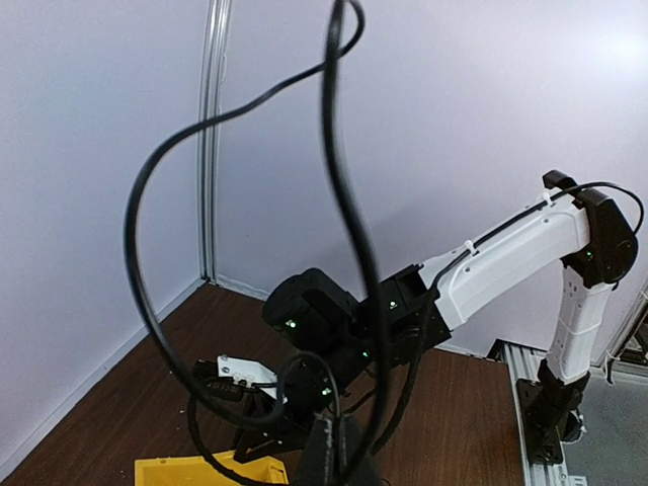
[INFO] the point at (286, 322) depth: 299 millimeters
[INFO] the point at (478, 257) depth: 303 millimeters
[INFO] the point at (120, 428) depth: 391 millimeters
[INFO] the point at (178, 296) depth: 704 millimeters
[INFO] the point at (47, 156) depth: 323 millimeters
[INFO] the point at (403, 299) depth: 321 millimeters
